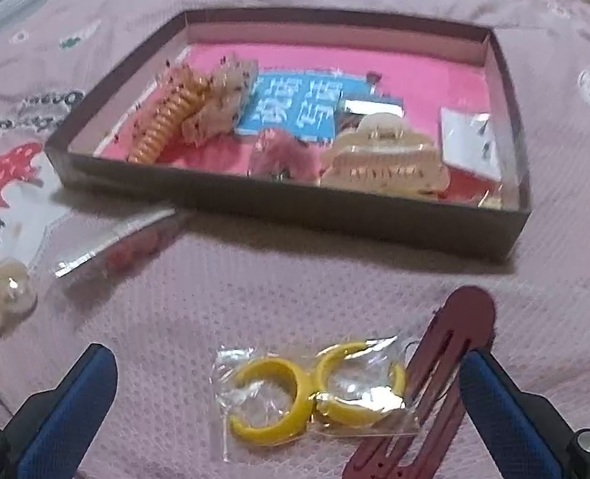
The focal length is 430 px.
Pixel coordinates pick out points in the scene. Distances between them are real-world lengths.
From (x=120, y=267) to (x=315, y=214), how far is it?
0.111 metres

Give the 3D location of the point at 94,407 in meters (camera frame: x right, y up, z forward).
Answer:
(-0.051, -0.043, 0.094)

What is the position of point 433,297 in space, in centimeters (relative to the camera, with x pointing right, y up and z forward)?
(6.7, -2.8, 19.8)

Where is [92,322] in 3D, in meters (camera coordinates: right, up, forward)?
(-0.105, -0.044, 0.200)

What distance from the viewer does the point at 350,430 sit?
0.503 feet

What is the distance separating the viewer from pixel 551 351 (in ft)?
0.546

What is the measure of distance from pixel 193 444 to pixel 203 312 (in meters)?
0.066

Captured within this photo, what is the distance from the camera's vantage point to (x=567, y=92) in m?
0.288

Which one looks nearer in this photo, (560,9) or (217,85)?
(217,85)

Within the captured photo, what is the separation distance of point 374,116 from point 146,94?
0.217 metres

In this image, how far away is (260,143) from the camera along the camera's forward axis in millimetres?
238

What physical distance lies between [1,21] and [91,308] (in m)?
1.506

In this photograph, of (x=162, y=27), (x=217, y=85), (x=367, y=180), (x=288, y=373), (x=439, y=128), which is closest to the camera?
(x=288, y=373)

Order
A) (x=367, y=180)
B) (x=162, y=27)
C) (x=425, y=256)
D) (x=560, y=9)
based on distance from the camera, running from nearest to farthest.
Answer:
(x=425, y=256) < (x=367, y=180) < (x=162, y=27) < (x=560, y=9)

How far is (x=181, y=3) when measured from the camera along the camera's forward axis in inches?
17.97

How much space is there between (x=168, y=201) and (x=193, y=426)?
13.2 centimetres

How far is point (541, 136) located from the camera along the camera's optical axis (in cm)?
26.0

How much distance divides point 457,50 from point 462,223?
220 millimetres

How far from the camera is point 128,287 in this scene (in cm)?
21.3

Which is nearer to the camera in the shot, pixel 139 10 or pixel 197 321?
pixel 197 321

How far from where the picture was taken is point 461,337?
6.62 inches

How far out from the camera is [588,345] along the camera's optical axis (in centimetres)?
16.4

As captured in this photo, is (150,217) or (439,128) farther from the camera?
(439,128)
